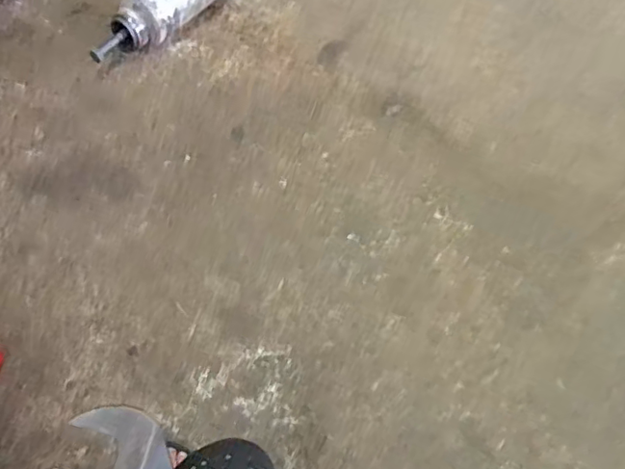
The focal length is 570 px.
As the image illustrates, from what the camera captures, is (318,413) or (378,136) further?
(378,136)

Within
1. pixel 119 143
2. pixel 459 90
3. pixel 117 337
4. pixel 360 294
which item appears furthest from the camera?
pixel 459 90

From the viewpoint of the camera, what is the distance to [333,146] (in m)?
1.326

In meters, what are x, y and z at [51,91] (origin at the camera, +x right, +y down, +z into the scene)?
(-0.608, -0.331, 1.295)

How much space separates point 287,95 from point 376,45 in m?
0.295

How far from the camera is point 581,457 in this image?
1.009 m

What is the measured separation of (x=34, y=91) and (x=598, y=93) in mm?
1322

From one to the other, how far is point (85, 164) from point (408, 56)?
836 millimetres

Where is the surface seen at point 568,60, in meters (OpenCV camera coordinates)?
(0.612, -0.418, 1.518)

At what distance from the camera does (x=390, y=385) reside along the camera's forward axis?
3.411 ft

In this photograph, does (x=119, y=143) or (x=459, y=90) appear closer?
(x=119, y=143)

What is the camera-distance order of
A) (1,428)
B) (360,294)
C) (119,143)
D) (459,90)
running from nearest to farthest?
(1,428) → (360,294) → (119,143) → (459,90)

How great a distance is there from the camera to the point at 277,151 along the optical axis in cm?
130.2

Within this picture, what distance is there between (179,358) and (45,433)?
25.6cm

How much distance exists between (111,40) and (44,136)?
273 mm

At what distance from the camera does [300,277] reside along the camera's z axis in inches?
44.38

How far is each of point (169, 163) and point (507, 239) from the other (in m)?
0.731

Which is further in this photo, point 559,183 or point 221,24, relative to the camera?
point 221,24

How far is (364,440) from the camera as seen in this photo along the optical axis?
0.974 m

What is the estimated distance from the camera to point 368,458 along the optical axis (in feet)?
3.141

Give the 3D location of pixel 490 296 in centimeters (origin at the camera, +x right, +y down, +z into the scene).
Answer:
(34.3, 12.4, 116.8)

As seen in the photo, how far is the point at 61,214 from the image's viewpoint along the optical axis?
1127 mm

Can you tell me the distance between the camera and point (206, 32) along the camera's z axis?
149.8 centimetres
